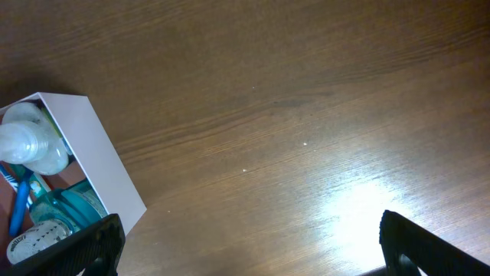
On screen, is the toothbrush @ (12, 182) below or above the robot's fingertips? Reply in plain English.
In the 2D image, the toothbrush @ (12, 182) is above the robot's fingertips.

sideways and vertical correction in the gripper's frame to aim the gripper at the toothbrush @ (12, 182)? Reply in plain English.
To line the gripper up with the toothbrush @ (12, 182) in its own frame, it should move 12.9in left and 5.2in down.

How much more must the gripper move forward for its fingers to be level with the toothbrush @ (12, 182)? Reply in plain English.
Counting only the direction the gripper points, the toothbrush @ (12, 182) is ahead of the jaw tips by 8.5in.

